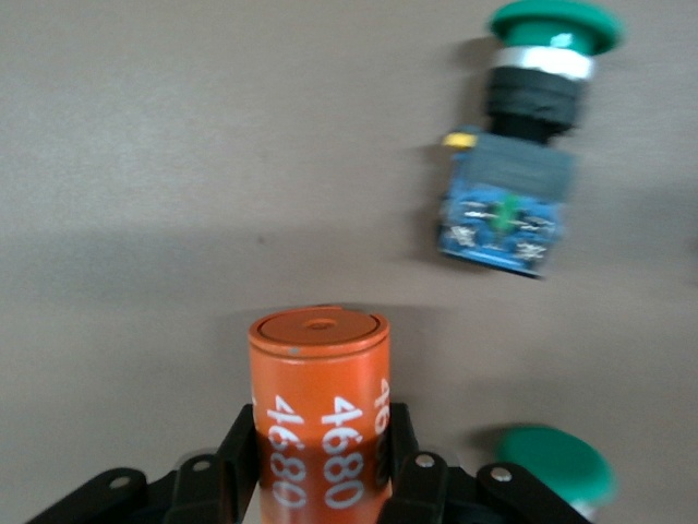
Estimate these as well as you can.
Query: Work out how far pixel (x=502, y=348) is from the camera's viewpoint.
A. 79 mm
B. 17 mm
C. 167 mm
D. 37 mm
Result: C
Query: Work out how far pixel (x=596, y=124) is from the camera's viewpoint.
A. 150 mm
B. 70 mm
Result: A
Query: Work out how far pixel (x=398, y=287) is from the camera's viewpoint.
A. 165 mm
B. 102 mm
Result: A
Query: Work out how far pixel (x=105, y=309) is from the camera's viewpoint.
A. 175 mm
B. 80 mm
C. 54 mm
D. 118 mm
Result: A
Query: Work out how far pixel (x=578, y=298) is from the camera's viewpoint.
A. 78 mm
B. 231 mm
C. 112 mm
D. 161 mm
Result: D
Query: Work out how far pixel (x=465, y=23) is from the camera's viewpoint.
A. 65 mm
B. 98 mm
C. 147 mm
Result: C
